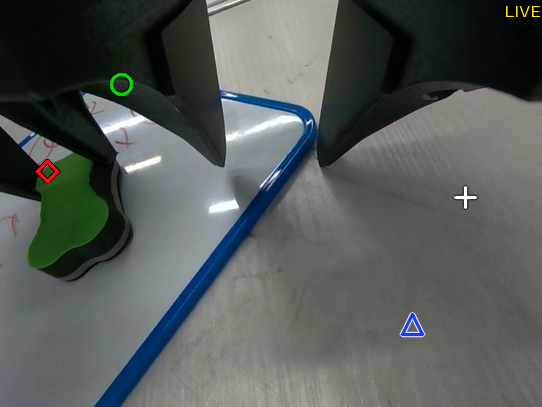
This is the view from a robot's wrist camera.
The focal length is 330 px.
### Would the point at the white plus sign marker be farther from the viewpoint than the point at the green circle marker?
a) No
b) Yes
b

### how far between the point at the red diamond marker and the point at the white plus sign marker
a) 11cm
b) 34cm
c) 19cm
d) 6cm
c

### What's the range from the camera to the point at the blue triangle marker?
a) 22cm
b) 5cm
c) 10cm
c

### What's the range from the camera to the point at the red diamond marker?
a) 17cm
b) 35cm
a

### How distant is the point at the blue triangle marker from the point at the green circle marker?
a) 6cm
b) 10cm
b

